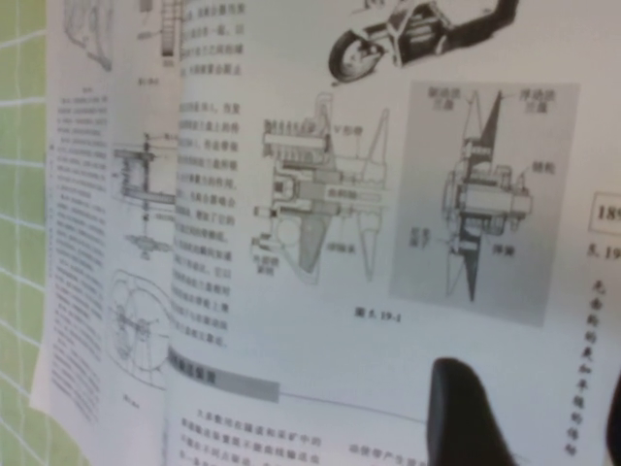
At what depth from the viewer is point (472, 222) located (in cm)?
13.7

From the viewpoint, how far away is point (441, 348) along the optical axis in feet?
0.468

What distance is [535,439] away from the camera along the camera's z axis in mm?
133

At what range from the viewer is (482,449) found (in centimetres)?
8.4

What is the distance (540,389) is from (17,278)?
328 mm

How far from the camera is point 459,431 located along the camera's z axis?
0.088 metres

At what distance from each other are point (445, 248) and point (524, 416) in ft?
0.138

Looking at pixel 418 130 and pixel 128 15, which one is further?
pixel 128 15

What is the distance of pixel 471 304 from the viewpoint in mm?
138

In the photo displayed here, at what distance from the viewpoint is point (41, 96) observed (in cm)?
31.6

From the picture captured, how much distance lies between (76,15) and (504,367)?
245 mm

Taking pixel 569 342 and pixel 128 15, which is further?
pixel 128 15

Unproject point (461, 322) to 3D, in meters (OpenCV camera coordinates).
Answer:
(0.038, 0.020, 0.140)

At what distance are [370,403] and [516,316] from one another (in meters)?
0.045

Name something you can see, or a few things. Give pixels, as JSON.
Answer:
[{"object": "page", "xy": [388, 194]}]

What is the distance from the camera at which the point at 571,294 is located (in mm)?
126

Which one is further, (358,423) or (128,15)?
(128,15)

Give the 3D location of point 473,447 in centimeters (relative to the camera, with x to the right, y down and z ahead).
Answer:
(2.5, 3.0, 8.5)
